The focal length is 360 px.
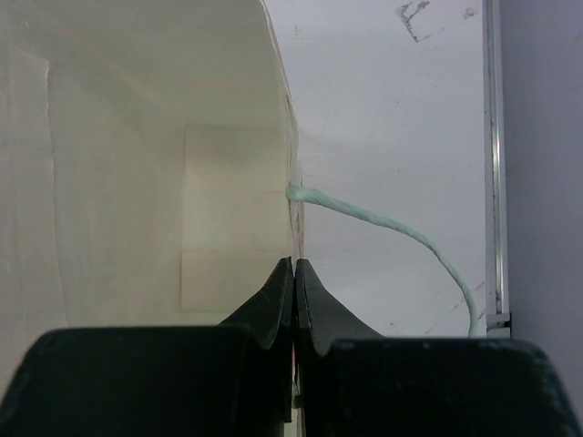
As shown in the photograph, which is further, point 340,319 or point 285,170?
point 285,170

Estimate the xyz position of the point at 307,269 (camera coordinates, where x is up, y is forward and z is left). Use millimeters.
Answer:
(-16, 129, -3)

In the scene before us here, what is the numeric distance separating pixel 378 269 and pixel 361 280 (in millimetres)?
24

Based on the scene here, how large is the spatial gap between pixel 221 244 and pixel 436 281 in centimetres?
25.5

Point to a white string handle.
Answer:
[403, 228]

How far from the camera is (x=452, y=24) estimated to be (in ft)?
1.353

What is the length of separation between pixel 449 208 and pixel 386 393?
0.430m

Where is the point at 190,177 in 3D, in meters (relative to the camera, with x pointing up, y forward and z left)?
(0.046, 0.348, 0.105)

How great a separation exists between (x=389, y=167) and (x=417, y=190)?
0.144 feet

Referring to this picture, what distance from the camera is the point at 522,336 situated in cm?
45.6

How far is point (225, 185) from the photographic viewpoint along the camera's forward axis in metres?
0.353

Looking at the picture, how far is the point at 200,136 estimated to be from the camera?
34.5 cm

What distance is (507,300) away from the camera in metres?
0.463

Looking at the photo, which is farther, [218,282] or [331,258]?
[331,258]

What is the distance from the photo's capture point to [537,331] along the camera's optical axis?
439mm

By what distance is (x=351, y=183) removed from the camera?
40.4cm

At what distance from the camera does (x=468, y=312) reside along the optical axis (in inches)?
17.08

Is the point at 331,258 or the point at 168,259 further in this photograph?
the point at 331,258
